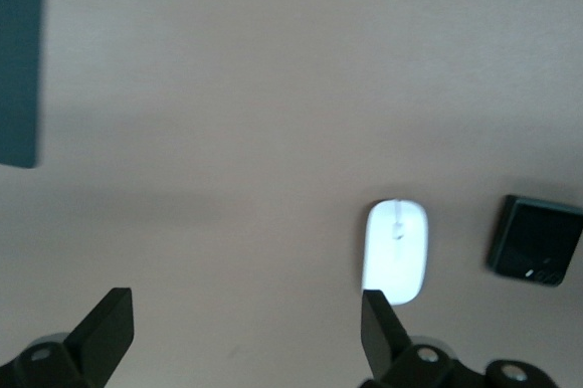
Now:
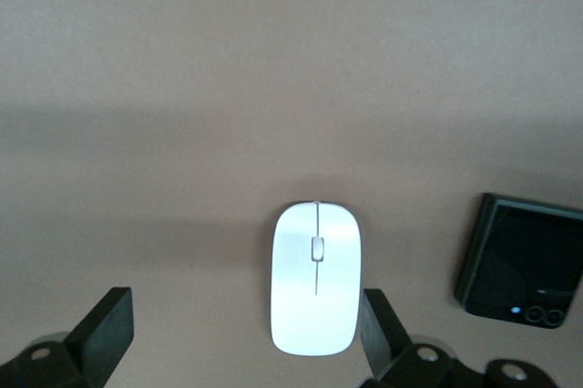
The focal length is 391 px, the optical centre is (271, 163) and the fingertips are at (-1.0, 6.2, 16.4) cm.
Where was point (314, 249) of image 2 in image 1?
[394, 231]
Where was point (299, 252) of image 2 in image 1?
[385, 233]
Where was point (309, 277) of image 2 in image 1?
[392, 249]
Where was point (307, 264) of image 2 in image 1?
[390, 241]
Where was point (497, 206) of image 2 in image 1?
[516, 204]
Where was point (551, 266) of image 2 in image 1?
[553, 244]
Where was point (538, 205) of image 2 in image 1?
[545, 203]
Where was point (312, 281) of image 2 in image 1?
[393, 251]
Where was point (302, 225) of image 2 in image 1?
[387, 215]
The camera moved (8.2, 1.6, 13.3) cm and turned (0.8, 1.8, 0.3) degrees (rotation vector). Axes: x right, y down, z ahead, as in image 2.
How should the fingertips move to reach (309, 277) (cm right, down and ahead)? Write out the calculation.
Match in image 1: (392, 249)
Lens distortion: small
Without the rotation = (392, 249) rotated by (-0.8, -1.8, -0.3) degrees = (379, 253)
Parallax in x = 379 - 309 = 70 px
Pixels from centre = 379 - 271 = 108 px
Depth = (focal length · move right - pixels from centre · move ahead) / parallax = (391 · 8.2 - 108 · 13.3) / 70 = (3206.2 - 1436.4) / 70 = 1769.8 / 70 = 25.3 cm
Right of the camera = (x - centre x) · depth / focal length = (309 - 271) · 25.3 / 391 = 2.5 cm
Down from the camera = (y - centre y) · depth / focal length = (277 - 163) · 25.3 / 391 = 7.4 cm
From the fingertips = (right, down, depth) - fingertips = (2.5, 7.4, 25.3) - (-1.0, 6.2, 16.4) = (3.5, 1.2, 8.9) cm
Between the fingers? no
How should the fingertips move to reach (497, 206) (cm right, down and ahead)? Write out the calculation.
Match in image 1: (516, 204)
Lens distortion: small
Without the rotation = (516, 204) rotated by (-0.8, -1.8, -0.3) degrees = (500, 207)
Parallax in x = 500 - 497 = 3 px, too small to triangulate
Depth by eye ≈ 24.8 cm
Right of the camera ≈ 14.5 cm
Down from the camera ≈ 2.8 cm
From the fingertips = (right, down, depth) - fingertips = (14.5, 2.8, 24.8) - (-1.0, 6.2, 16.4) = (15.5, -3.4, 8.4) cm
Between the fingers? no
